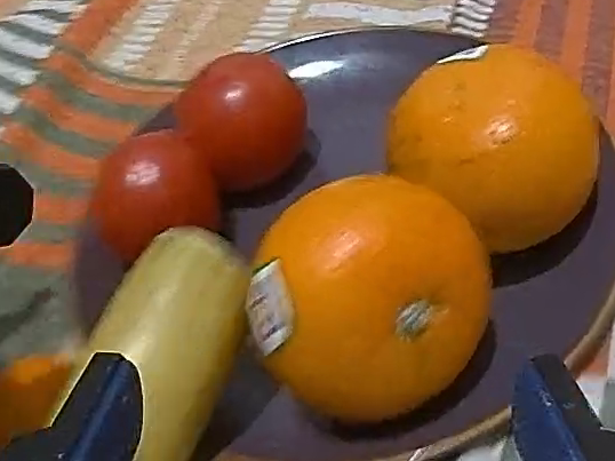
Would cropping away the left half of the photo leave the part of the dark plate at (x=556, y=293) in it?
Yes
Which side of the photo is the dark plate at (x=556, y=293) on, right or left?
Right
